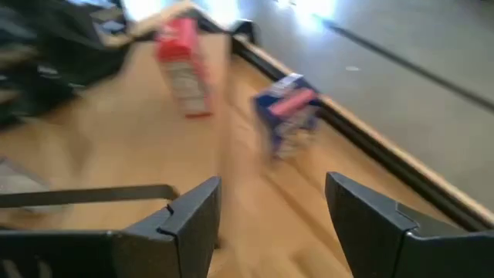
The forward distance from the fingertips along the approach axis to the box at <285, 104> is 7.2 in.
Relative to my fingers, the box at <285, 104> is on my right.
